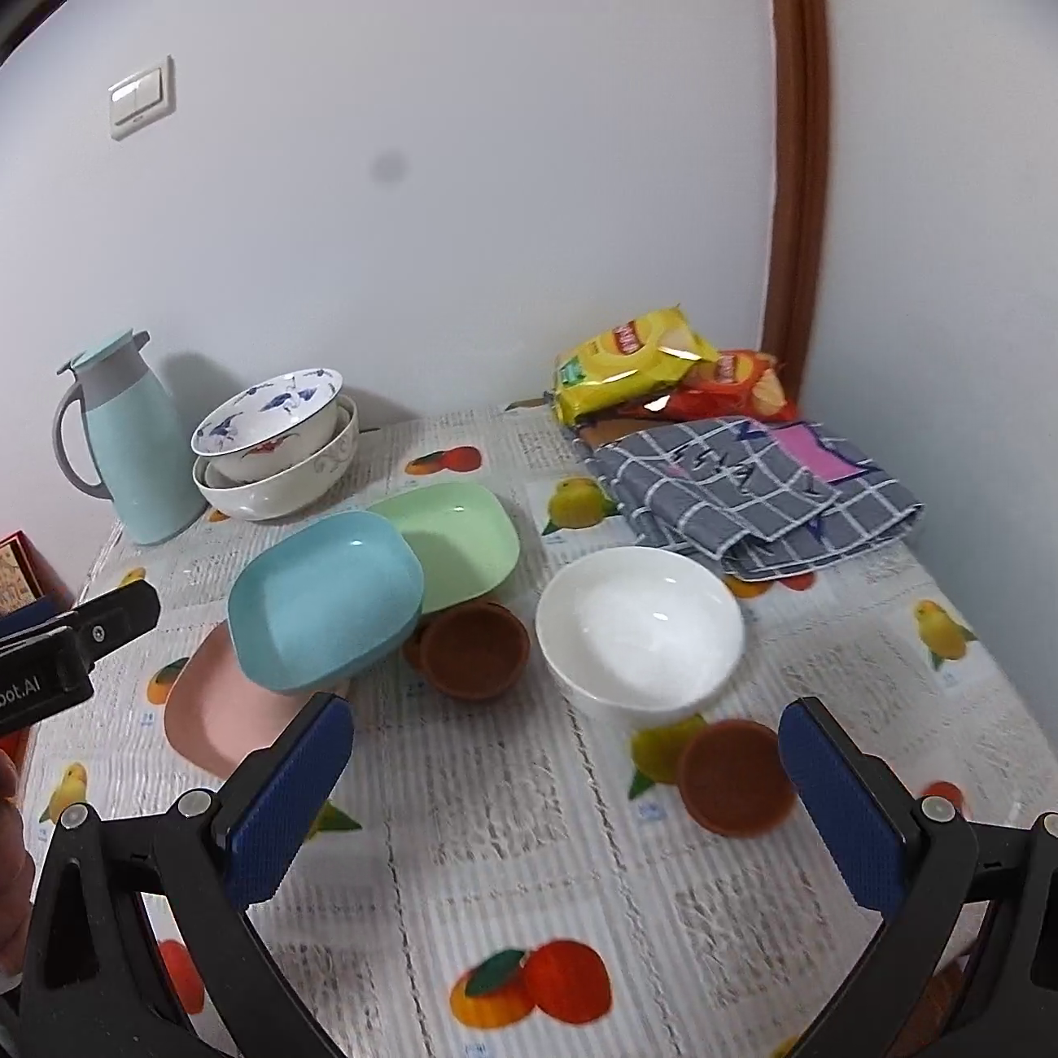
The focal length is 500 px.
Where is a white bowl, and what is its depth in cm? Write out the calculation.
Pixel: (640, 633)
Opposite edges: (555, 676), (728, 590)
Size in pixels = √((728 − 555)² + (676 − 590)²) = 193 px
Physical size ≈ 12.0 cm
Distance = focal length × physical size / size in pixels = 500 × 12.0 / 193 = 31.1 cm
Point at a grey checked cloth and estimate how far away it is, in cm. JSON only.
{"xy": [771, 501], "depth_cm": 40.9}
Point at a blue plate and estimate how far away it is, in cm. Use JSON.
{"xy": [328, 601], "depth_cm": 33.4}
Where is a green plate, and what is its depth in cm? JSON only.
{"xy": [455, 526], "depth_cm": 43.7}
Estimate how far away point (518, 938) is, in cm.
20.5
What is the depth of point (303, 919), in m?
0.20
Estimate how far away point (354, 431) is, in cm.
46.8
